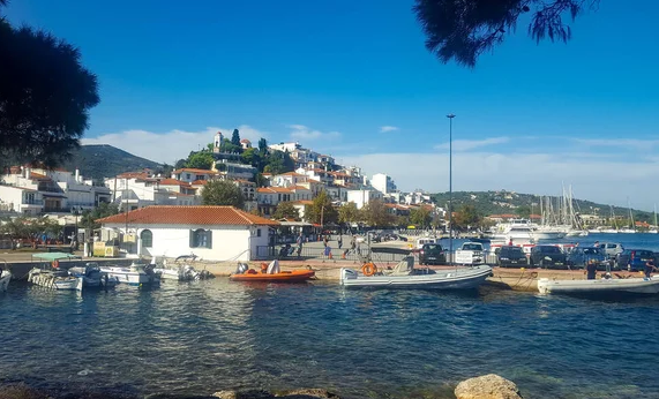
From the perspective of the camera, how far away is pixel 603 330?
69.4 feet

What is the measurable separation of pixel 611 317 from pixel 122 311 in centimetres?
2197

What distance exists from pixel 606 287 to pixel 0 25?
29718 mm

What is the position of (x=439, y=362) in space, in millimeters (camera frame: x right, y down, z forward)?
(3287, 4898, 15679)

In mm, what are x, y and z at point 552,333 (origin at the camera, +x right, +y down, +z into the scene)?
(8603, 5195, 20184)

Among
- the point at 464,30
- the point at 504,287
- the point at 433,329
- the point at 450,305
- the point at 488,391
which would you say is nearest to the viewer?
the point at 464,30

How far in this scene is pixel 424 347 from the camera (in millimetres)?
17531

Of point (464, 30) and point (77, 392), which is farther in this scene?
point (77, 392)

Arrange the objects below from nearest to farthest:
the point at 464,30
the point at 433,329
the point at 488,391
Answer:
the point at 464,30, the point at 488,391, the point at 433,329

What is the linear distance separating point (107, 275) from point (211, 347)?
53.3ft

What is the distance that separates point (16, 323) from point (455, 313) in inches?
722

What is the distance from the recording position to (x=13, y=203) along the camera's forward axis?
60.4 meters

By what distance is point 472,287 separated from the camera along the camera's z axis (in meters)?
30.5

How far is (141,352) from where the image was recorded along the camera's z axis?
16.1 metres

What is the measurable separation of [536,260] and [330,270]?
1367 cm

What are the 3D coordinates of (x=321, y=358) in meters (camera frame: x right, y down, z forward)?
(-0.24, 4.80, 15.83)

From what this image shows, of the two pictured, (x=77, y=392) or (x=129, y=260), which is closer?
(x=77, y=392)

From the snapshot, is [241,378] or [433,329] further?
[433,329]

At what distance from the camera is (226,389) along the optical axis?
41.6ft

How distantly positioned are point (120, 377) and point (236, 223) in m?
23.6

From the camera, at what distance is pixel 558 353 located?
17.2 meters

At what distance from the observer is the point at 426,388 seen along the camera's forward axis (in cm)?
1313

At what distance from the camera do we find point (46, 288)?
28.9m
